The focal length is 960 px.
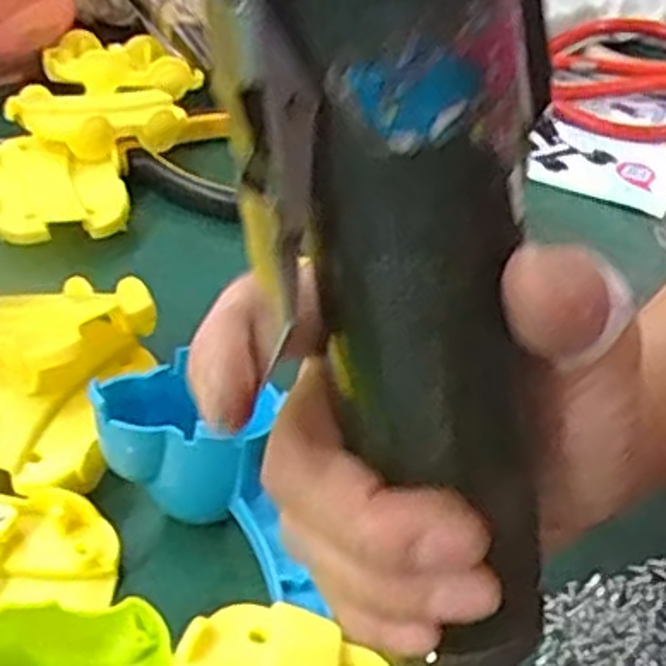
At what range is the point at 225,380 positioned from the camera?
17.5cm

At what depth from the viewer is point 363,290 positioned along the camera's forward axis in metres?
0.174

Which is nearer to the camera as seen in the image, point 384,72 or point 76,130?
point 384,72

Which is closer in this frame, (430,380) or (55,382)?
(430,380)

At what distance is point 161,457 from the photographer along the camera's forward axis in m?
0.310

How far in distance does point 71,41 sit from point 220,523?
0.337m

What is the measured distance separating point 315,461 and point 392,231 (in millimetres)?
55

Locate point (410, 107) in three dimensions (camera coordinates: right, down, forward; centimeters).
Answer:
(1.2, -3.5, 15.5)

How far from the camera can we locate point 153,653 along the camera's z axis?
0.929 ft

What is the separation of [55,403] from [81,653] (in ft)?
0.333

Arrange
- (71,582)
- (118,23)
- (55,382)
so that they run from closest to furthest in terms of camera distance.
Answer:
(71,582) → (55,382) → (118,23)

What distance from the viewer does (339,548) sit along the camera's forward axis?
19.3 cm

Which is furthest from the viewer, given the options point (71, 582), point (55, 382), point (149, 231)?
point (149, 231)

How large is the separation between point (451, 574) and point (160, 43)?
462mm

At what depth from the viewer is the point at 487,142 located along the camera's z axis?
163mm

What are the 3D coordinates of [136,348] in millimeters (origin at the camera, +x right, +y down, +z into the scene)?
(-79, 7, 382)

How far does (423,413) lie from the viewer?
0.600ft

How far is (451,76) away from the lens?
154mm

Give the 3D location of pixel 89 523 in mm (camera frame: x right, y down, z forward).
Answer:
(-84, 66, 326)

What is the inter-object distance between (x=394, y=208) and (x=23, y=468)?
0.214 m

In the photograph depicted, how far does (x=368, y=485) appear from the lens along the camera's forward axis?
7.50 inches

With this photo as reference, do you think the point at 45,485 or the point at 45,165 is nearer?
the point at 45,485

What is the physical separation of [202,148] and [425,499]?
1.229 ft
